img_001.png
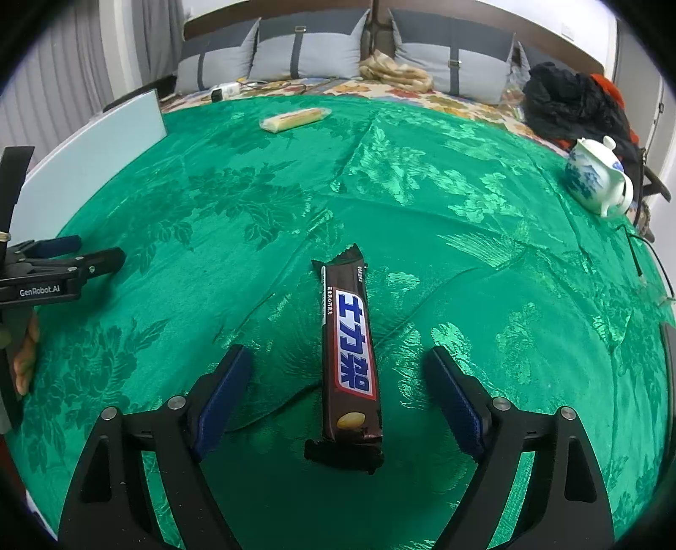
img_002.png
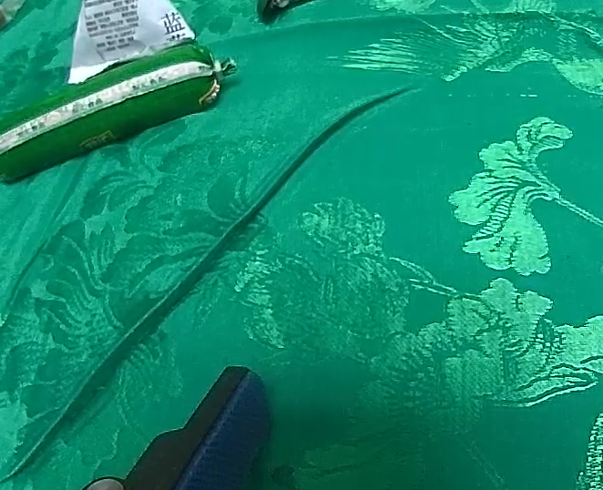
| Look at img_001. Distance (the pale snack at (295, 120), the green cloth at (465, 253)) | 0.27 m |
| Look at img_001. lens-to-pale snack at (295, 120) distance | 0.29 m |
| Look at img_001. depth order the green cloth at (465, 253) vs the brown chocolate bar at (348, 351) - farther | the green cloth |
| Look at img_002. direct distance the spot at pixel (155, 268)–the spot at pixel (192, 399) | 0.04 m |
